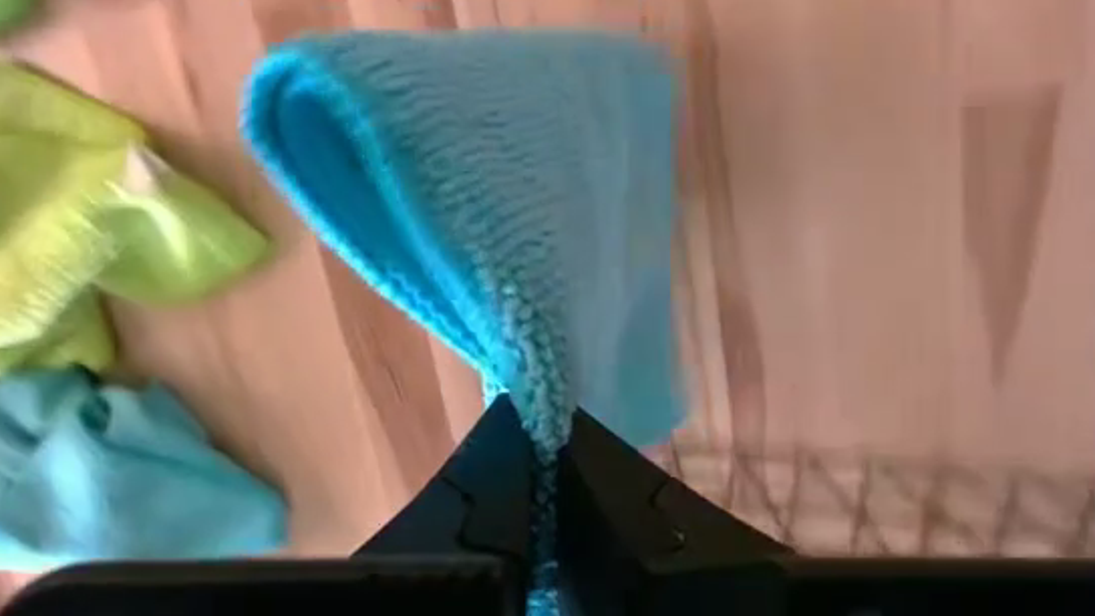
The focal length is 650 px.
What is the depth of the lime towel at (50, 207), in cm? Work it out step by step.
Real size ≈ 14.0 cm
Edges: (50, 81), (50, 365)
Size in pixels = 365 - 81 = 284 px
Distance from the camera = focal length × real size / size in pixels = 650 × 14.0 / 284 = 32.0 cm
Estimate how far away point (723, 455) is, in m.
0.298
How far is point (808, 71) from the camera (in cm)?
24.8
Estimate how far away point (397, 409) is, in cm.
32.6
